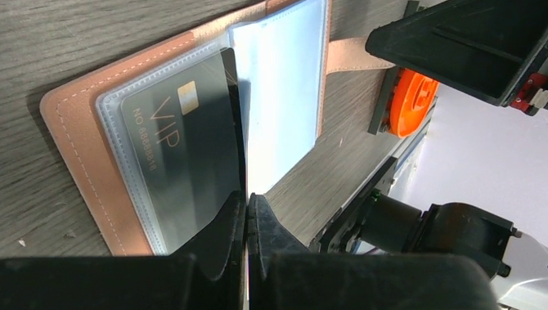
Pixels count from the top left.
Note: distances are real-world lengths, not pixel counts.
Pixel (500, 207) lies at a distance from pixel (375, 199) of about 0.373 m.
The estimated depth of pixel (218, 42) from the camera is 0.136 m.
distance from pixel (213, 88) to pixel (494, 130) is roughly 0.615 m
Relative to the camera, pixel (500, 207) sits at a depth of 0.663 m.
